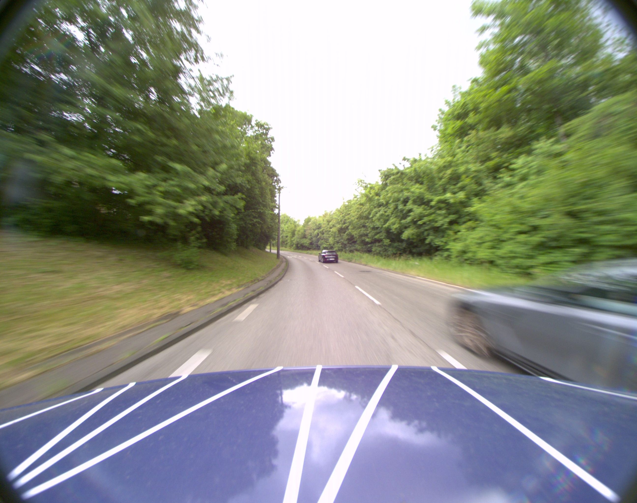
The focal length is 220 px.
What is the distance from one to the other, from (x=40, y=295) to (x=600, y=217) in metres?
12.7

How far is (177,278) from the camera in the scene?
767 centimetres

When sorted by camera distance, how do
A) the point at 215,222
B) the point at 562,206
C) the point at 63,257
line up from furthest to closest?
the point at 215,222 → the point at 63,257 → the point at 562,206

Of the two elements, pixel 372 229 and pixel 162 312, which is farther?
pixel 372 229

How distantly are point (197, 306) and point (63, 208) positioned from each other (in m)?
5.17

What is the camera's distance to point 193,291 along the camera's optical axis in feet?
22.7

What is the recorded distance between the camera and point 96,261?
22.3 ft

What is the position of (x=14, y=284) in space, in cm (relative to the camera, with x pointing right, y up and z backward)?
(-643, -64, -472)

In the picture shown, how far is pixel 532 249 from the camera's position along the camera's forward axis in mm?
6720

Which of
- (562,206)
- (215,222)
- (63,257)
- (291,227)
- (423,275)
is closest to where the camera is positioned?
(562,206)

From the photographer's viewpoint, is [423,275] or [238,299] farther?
[423,275]

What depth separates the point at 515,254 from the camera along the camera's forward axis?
685 centimetres

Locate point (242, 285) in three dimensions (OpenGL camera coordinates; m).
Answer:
(-3.22, -1.29, -9.28)

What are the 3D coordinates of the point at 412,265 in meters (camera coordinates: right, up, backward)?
(5.22, -0.63, -12.53)

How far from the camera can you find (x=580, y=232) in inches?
215

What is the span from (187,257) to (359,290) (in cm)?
696

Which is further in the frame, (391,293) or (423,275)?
(423,275)

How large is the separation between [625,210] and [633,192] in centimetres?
85

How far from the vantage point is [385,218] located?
17.6 meters

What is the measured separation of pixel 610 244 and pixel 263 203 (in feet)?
53.6

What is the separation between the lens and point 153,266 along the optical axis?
7969 millimetres

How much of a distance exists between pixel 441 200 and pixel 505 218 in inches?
180

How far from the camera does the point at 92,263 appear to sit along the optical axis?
260 inches
